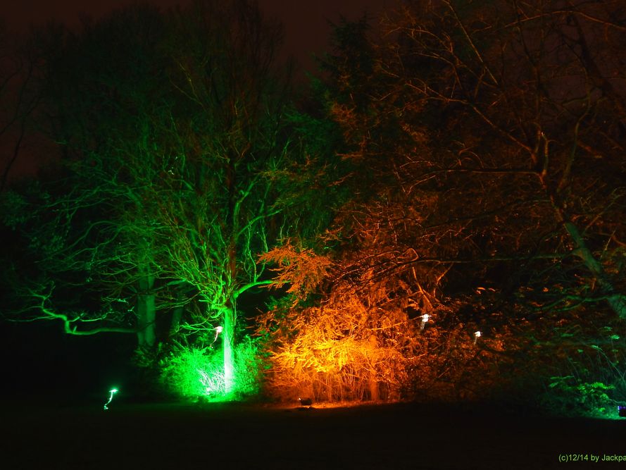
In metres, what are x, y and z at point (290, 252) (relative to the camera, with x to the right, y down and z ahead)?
(-0.55, 0.43, 17.28)

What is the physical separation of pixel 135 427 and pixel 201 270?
836 centimetres

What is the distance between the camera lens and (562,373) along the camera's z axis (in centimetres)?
1314

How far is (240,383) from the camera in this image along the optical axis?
18.7 metres

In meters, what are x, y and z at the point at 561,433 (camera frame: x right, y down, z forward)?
(3.42, 2.73, 9.74)

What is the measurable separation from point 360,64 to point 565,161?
18.5 ft

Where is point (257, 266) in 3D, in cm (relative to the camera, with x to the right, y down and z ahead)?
(-179, 102, 2269)

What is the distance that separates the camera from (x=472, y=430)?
10.4 meters

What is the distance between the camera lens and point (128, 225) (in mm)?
20450

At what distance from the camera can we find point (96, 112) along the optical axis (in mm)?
26128

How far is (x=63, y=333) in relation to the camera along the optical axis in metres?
30.9

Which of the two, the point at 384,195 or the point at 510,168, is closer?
the point at 510,168

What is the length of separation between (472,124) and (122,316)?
13748 millimetres

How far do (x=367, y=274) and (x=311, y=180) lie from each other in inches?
153

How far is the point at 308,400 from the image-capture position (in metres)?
15.8

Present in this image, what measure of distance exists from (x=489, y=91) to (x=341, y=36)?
19.8 ft

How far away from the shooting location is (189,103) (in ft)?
69.7

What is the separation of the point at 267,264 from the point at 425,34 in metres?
10.8

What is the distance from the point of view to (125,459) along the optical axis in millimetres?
8487

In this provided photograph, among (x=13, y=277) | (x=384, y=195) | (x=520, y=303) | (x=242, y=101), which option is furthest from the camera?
(x=13, y=277)

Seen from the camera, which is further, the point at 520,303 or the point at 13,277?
the point at 13,277

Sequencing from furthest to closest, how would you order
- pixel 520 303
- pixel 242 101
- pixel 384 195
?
pixel 242 101 > pixel 384 195 > pixel 520 303

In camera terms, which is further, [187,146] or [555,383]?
[187,146]
